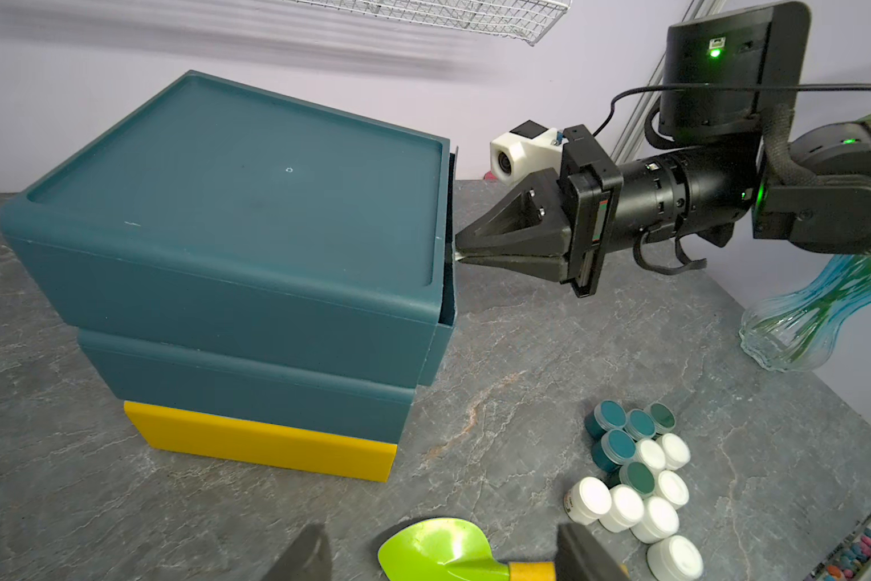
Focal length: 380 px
<question>Is the white-lidded can @ (587,500) small enough across to fit a 8.4 cm opening?</question>
<answer>yep</answer>
